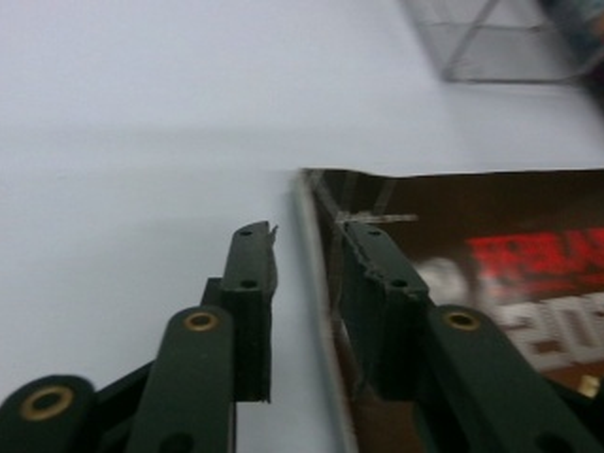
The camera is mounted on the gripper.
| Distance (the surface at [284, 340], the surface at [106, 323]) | 0.054 m |
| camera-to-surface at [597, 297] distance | 0.166 m |
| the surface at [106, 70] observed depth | 0.170 m |
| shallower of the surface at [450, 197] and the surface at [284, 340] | the surface at [284, 340] |
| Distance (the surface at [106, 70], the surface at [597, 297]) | 0.220 m |
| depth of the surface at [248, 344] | 0.075 m |
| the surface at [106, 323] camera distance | 0.119 m |
